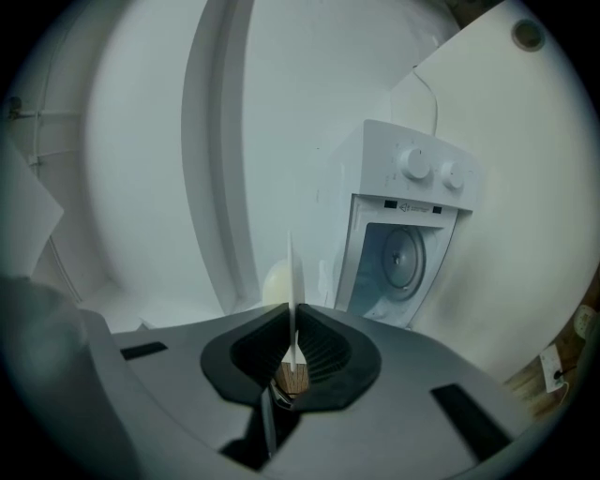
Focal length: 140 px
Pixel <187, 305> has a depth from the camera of 65.3 centimetres.
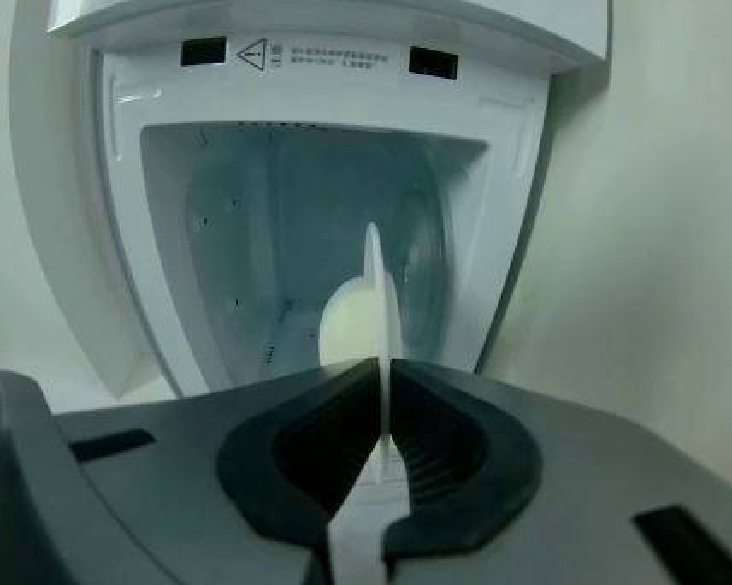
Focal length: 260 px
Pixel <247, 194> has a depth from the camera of 29.2 centimetres.
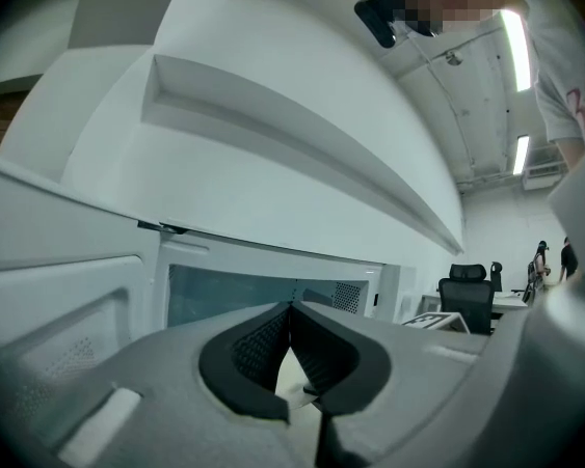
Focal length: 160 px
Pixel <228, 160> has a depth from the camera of 47.1 centimetres.
